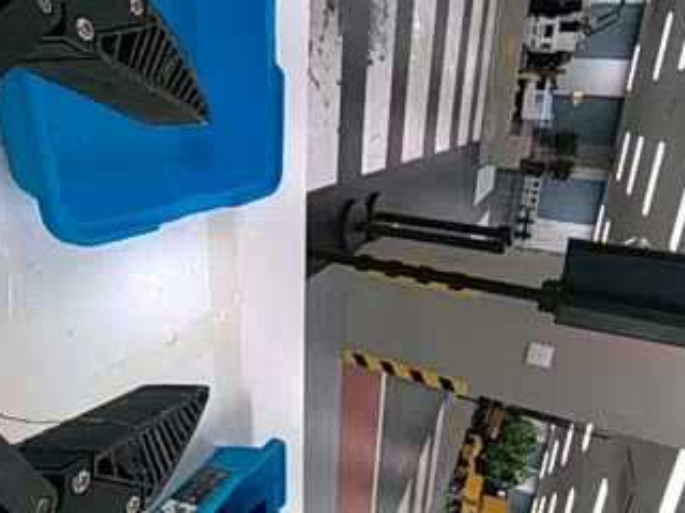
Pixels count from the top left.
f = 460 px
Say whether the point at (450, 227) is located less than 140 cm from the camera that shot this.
no
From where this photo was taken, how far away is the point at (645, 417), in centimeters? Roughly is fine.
225 cm
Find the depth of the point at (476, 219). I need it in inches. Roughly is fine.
279 in
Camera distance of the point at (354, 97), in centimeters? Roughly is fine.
248 cm
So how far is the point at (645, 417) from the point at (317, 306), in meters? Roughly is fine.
1.79 m
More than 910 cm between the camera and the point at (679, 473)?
no
